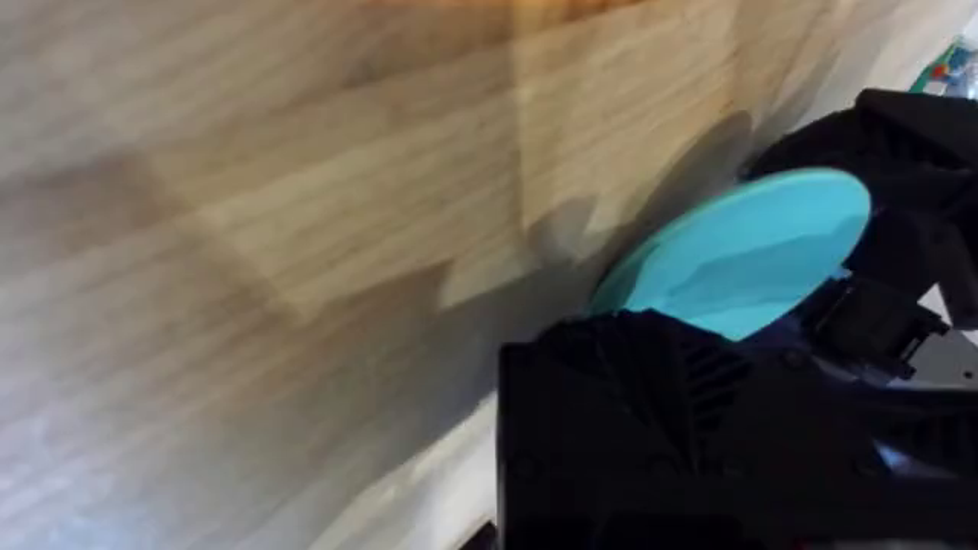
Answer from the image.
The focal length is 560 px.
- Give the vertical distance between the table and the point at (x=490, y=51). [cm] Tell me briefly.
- Its height is 0.0 cm.
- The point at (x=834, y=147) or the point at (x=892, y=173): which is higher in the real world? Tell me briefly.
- It's the point at (x=892, y=173).
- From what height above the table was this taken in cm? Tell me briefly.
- The camera is at 5.2 cm.
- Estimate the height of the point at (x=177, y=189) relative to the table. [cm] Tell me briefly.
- Its height is 0.0 cm.
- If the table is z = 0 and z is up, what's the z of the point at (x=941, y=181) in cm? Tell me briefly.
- It's 6.6 cm up.
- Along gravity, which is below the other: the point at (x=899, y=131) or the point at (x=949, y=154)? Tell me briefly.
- It's the point at (x=899, y=131).
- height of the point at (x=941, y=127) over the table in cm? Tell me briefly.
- It's 5.3 cm up.
